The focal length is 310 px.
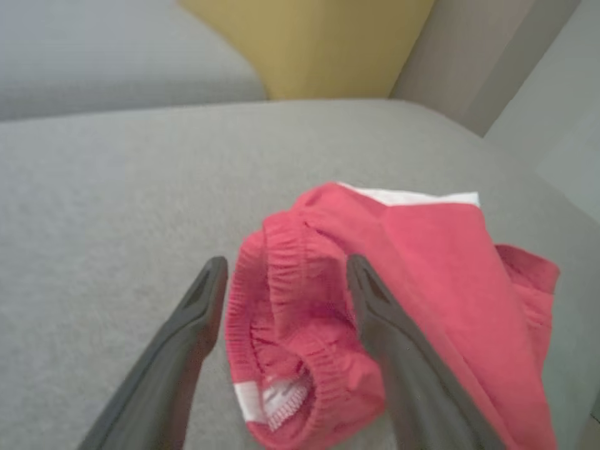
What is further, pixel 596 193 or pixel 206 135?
pixel 596 193

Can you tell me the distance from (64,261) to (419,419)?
20.5cm

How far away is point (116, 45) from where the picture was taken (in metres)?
0.48

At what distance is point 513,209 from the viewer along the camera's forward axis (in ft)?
1.35

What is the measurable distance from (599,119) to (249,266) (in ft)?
2.72

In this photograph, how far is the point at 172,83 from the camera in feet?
1.64

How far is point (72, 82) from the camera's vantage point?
0.41 meters

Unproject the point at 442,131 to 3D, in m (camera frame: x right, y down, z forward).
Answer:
(0.247, -0.162, 0.545)

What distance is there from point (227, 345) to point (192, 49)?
1.952 ft

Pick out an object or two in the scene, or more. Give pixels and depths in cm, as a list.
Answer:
- garment [291, 312]: 13.6 cm

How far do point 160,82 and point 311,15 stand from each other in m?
0.29

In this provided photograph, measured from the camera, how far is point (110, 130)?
28.6 centimetres

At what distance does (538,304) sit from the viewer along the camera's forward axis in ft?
0.59

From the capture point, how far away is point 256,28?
2.115 ft

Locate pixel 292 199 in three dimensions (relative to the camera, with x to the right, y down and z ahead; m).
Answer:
(-0.007, -0.023, 0.278)

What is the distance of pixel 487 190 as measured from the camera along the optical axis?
0.42 metres

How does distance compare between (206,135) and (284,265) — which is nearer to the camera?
(284,265)

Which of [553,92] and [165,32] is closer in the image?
[165,32]
